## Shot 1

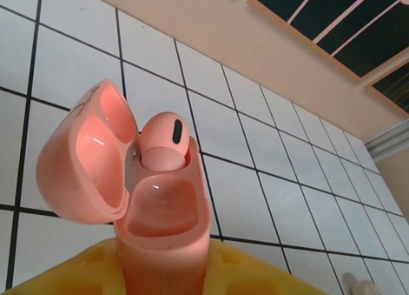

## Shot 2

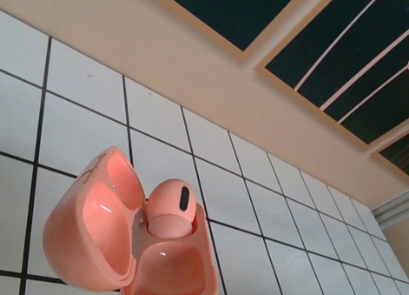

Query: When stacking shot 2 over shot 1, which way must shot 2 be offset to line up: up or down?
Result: up
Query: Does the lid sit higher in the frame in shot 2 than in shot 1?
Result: no
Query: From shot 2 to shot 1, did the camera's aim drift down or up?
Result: down
